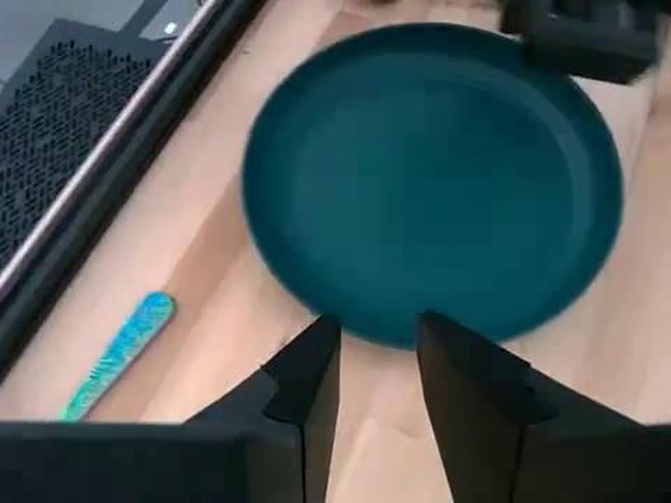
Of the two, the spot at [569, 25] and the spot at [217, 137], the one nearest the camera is the spot at [569, 25].
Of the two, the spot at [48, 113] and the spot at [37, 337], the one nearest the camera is the spot at [37, 337].
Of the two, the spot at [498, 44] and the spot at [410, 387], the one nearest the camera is the spot at [410, 387].
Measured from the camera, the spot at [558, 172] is 25.1 cm away.
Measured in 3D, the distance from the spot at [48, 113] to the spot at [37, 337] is 46.0 cm.
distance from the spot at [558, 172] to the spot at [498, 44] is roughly 8.2 cm
